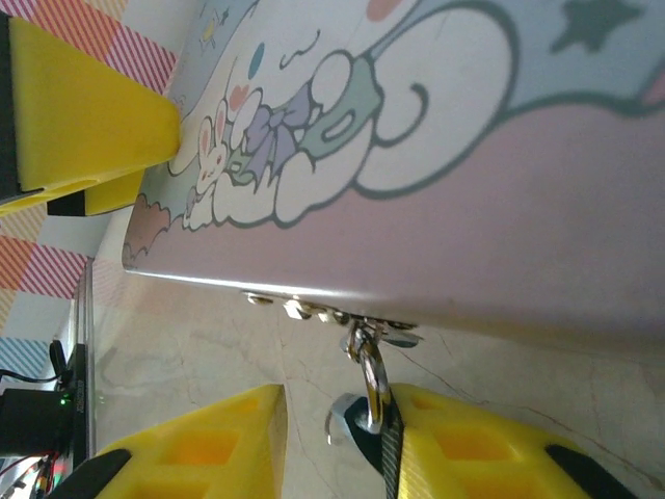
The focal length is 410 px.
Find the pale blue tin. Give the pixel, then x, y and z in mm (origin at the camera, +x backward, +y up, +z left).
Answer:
(436,156), at (-38, 9, -10)

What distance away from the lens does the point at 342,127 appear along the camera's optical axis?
51 mm

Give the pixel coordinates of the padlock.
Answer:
[366, 435]

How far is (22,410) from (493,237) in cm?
48.7

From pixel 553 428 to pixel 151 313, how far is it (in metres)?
0.309

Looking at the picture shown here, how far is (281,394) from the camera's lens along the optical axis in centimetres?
8.5

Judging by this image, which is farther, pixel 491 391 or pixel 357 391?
pixel 357 391

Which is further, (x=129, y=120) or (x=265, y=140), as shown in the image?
(x=129, y=120)

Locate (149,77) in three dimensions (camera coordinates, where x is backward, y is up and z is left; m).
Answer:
(-0.599, 0.257, 0.264)

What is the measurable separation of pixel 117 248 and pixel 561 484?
537 millimetres

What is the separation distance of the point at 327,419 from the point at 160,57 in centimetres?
62.0

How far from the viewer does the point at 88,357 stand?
1.516ft

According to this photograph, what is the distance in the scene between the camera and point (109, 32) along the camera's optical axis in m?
0.556

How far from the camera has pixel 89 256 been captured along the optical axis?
66.9 cm

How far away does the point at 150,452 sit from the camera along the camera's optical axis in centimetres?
6.4

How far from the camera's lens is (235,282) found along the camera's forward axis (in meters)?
0.064

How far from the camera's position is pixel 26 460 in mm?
418

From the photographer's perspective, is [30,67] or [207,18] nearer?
[30,67]

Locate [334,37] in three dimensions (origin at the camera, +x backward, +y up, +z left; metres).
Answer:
(-0.060, 0.032, -0.001)
